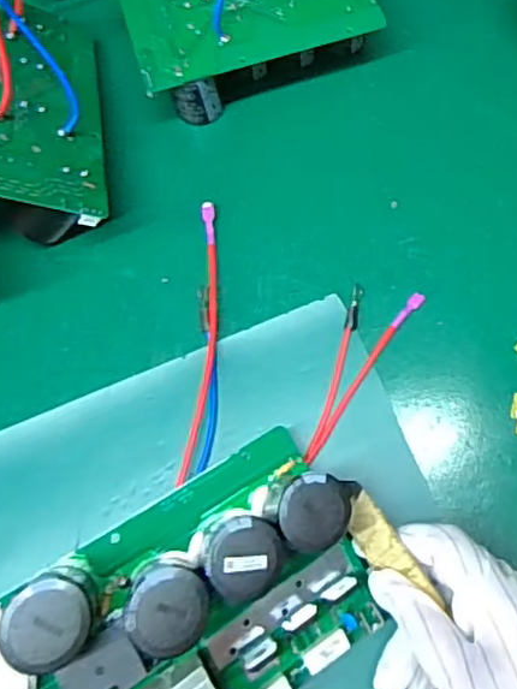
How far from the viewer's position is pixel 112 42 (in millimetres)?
476

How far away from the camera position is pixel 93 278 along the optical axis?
0.451m

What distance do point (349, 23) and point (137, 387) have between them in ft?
0.863

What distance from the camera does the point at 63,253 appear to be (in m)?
0.453

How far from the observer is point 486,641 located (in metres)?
0.321

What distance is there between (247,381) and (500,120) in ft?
0.827

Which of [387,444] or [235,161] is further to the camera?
[235,161]

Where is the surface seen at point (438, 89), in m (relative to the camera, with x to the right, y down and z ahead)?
(0.128, -0.183, 0.454)

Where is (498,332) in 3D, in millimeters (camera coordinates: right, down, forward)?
(150, -8, 413)

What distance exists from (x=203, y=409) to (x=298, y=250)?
11.3cm

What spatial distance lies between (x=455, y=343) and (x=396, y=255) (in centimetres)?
6.7

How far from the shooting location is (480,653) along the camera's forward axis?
1.049ft

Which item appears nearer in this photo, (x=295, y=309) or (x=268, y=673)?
(x=268, y=673)

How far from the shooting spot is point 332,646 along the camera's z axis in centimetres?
36.0

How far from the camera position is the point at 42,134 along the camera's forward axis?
0.405 meters

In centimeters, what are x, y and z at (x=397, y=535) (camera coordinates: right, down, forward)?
(7.1, 9.4, 35.7)

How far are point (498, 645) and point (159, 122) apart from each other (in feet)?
1.198

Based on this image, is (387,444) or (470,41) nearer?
(387,444)

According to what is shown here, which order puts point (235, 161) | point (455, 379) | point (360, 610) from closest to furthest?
1. point (360, 610)
2. point (455, 379)
3. point (235, 161)

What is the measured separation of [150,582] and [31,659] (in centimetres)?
4.9

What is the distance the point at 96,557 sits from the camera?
0.363 m

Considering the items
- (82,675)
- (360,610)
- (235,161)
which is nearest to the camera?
(82,675)

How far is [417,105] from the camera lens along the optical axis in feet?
1.484
